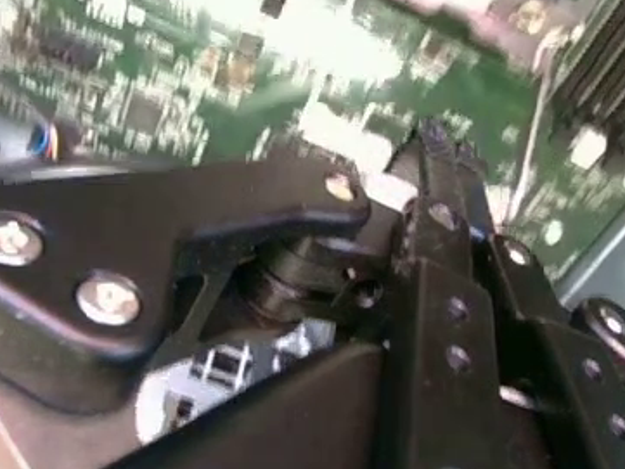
### Depth ordering question: the spot at <366, 277> in front of the spot at <329, 26> relative to the camera? Write 1 for yes and 0 for no.
1

### Tell me if the spot at <54, 443> is nearer to the camera than 0.027 meters. Write 1 for yes and 0 for no.
0

### What's the camera depth reading for the spot at <116, 340>?
0.068 meters

### camera to the spot at <56, 167> distance pls
0.238 meters

